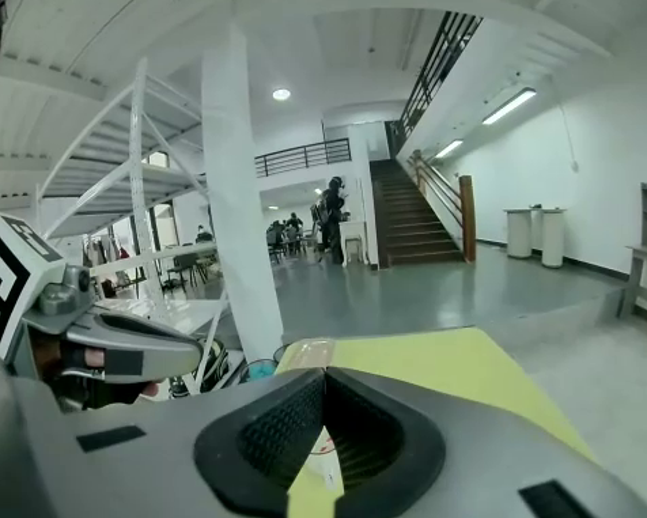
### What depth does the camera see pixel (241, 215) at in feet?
3.8 feet

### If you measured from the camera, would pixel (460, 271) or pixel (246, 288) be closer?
pixel (246, 288)

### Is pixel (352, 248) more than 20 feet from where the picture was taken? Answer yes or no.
no

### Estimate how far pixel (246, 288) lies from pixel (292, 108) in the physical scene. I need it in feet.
24.2 feet

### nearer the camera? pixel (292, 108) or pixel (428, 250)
pixel (428, 250)

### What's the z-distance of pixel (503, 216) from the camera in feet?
10.2 feet

